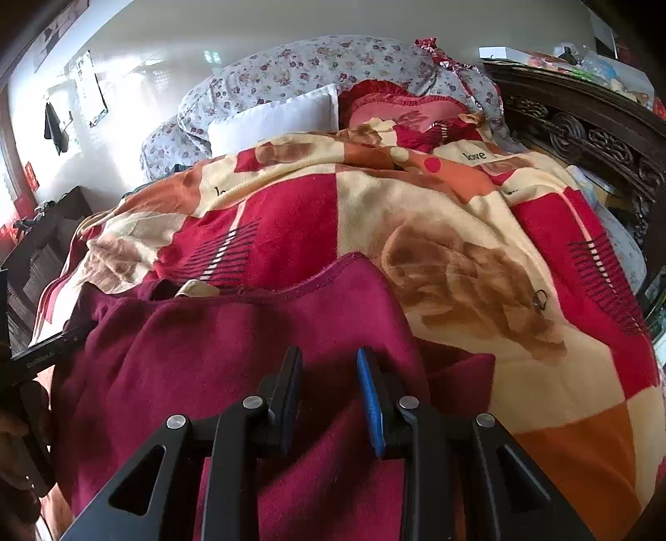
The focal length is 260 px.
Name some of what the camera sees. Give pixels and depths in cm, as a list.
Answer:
- red cushion [404,108]: 54.1 cm
- blanket [479,258]: 23.0 cm

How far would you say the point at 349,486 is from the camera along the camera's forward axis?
79 mm

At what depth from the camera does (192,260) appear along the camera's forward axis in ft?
0.913

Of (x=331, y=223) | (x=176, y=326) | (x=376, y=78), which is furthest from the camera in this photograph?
(x=376, y=78)

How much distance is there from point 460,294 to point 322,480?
0.181 m

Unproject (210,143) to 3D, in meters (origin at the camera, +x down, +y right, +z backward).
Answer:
(-0.466, -0.383, -0.675)

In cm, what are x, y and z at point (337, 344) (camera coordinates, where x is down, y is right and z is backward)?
(3.0, 0.5, -12.9)

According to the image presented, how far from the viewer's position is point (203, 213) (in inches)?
14.49

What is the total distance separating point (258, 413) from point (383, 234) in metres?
0.212

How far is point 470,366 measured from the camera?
10.4 centimetres

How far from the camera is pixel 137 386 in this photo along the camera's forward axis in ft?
0.368

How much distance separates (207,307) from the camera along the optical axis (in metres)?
0.161

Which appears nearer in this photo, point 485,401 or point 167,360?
point 485,401

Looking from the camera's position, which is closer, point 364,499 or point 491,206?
point 364,499

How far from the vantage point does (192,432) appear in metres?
0.064

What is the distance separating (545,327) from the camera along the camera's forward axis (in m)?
0.168

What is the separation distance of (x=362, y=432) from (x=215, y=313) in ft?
0.383

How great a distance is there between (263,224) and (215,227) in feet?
0.322
